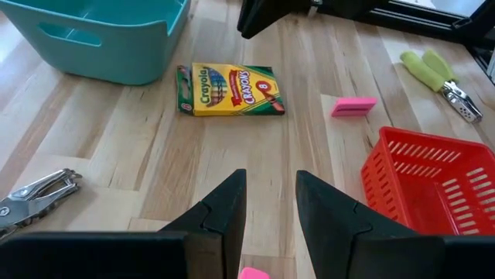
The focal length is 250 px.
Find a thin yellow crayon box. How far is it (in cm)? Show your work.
Position in the image: (222, 89)
Opposite edges: (178, 89), (278, 87)
Apparent size = √((278 − 178)² + (89 − 87)²) = 100 px
Physical size ≈ 12.5 cm
Distance = focal length × physical size / apparent size = 250 × 12.5 / 100 = 31.2 cm
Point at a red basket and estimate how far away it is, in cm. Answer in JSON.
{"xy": [428, 173], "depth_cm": 27.8}
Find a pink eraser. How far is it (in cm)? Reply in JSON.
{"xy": [351, 107], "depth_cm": 31.9}
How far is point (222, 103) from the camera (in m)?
0.290
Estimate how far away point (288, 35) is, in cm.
42.0
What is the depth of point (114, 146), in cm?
24.6
